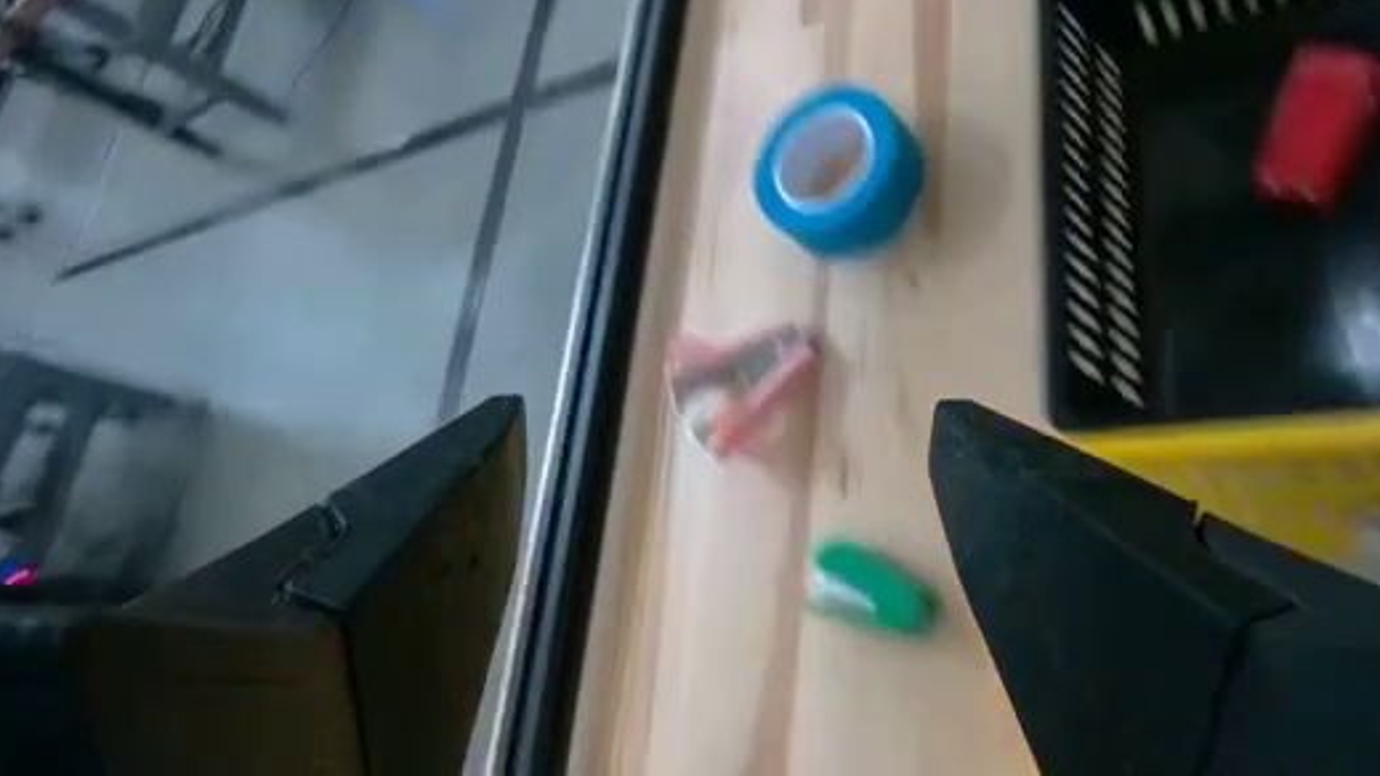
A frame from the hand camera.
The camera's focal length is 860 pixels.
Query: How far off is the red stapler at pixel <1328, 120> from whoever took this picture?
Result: About 8.7in
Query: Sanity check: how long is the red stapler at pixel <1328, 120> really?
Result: About 1.6in
